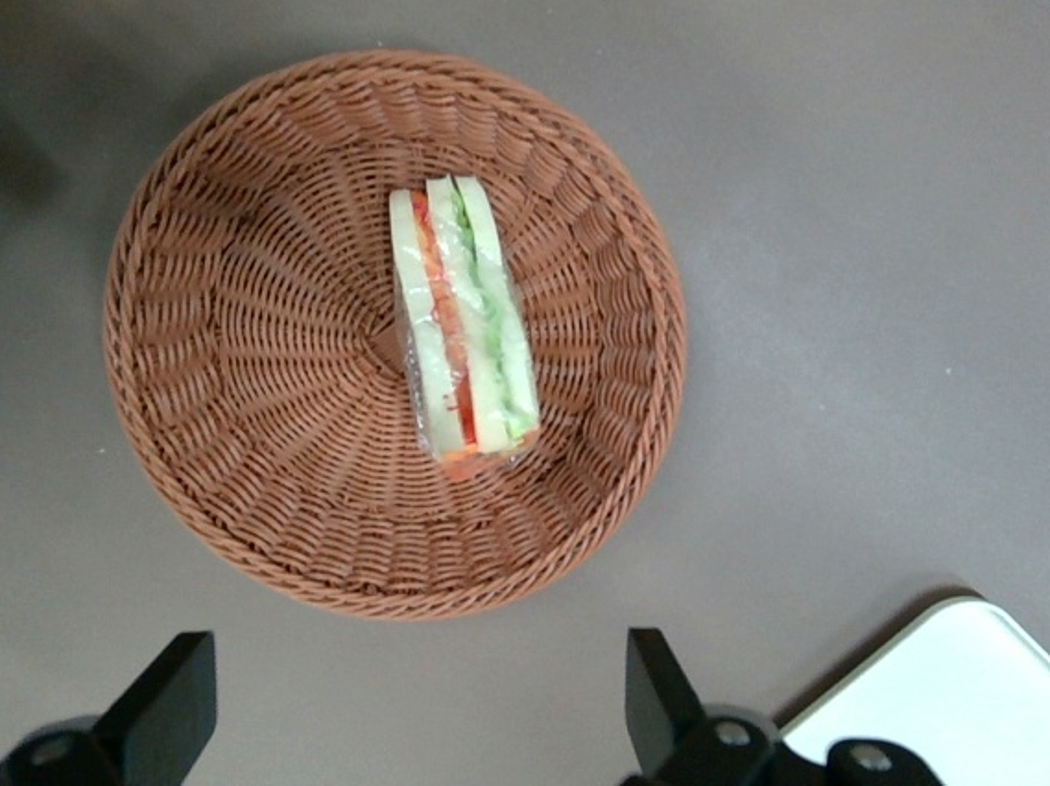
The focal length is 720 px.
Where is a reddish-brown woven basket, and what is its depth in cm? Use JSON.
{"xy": [261, 381], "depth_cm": 39.5}
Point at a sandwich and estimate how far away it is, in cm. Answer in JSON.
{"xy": [469, 357], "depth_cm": 31.0}
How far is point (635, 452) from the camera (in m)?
0.364
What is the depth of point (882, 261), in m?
0.401
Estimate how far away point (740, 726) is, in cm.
10.6
